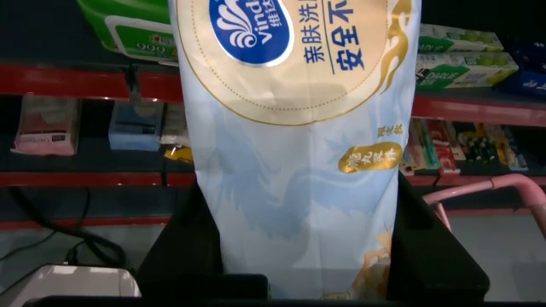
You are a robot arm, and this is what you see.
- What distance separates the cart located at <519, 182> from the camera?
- around 50.9 centimeters
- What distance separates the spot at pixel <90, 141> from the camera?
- around 72.5 centimeters
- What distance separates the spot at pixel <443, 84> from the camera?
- around 46.5 centimeters
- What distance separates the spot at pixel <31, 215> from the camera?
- around 97.0 centimeters
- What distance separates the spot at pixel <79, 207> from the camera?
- around 102.2 centimeters
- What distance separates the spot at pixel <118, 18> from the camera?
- around 28.6 centimeters
